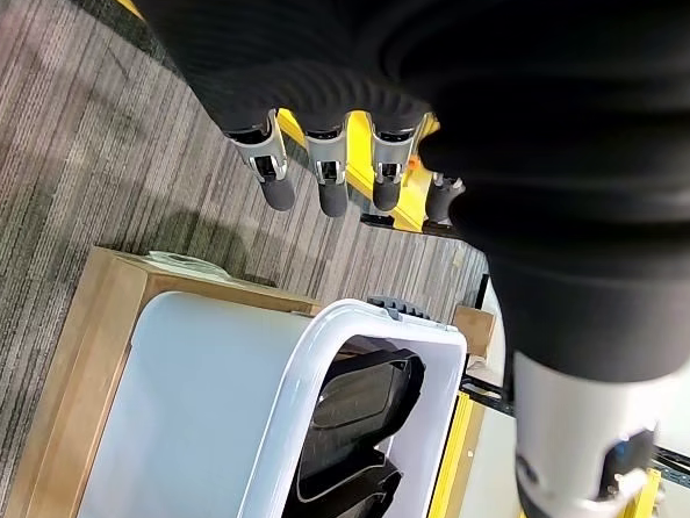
Q: From the camera, how far is the point at (555, 427)?
A. 6cm
B. 3cm
C. 12cm
D. 22cm
A: A
Q: From the camera, how far is the point at (419, 1)?
A. 10cm
B. 5cm
A: B
Q: From the camera, how far is the point at (119, 306)?
A. 109cm
B. 178cm
C. 67cm
D. 41cm
A: D
Q: From the camera, how far is the point at (62, 246)?
A. 174cm
B. 112cm
C. 46cm
D. 72cm
A: C
